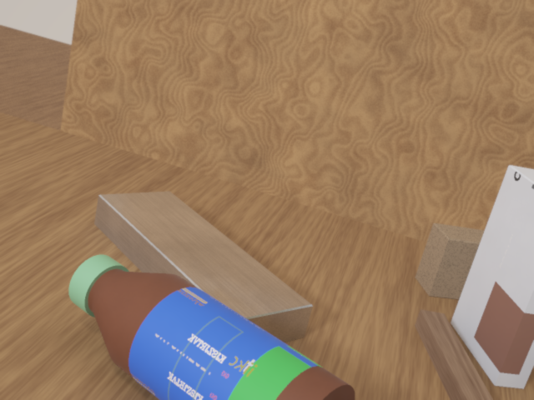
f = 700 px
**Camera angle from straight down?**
70°

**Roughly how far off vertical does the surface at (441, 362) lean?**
1°

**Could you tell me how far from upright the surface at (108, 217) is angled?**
0°

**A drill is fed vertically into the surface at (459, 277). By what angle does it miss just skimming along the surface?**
0°

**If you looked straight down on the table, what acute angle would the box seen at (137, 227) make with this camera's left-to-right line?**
52°

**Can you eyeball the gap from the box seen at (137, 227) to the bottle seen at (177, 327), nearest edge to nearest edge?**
0.6 inches

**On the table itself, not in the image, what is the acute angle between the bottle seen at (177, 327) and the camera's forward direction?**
56°

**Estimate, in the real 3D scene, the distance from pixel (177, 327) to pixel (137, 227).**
5.9 inches

